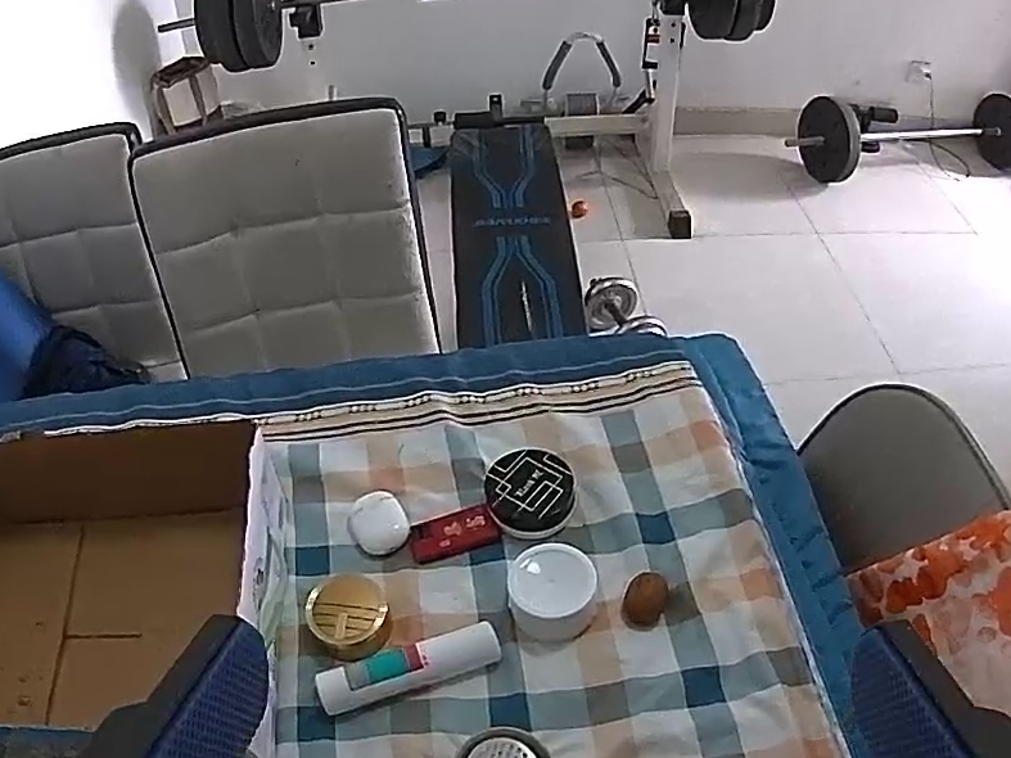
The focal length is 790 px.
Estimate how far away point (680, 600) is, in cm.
58.1
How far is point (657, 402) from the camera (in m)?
0.702
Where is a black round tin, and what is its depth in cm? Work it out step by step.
Pixel: (531, 496)
Opposite edges: (492, 513), (572, 473)
Size in pixels = sqrt((572 - 492)^2 + (513 - 473)^2) = 89 px
Real size: about 7.4 cm
Distance = focal length * real size / size in pixels = 790 * 7.4 / 89 = 65.7 cm
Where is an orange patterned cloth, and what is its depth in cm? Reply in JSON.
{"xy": [979, 614], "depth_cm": 49.7}
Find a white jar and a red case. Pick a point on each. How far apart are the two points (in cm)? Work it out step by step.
White jar: pixel (551, 590), depth: about 57.0 cm
Red case: pixel (455, 535), depth: about 62.1 cm
Difference in the image plane: about 8.4 cm
Depth difference = 62.1 - 57.0 = 5.1 cm
Straight-line distance = sqrt(difference in the image plane^2 + depth difference^2) = sqrt(8.4^2 + 5.1^2) = 9.8 cm
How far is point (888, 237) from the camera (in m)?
2.150
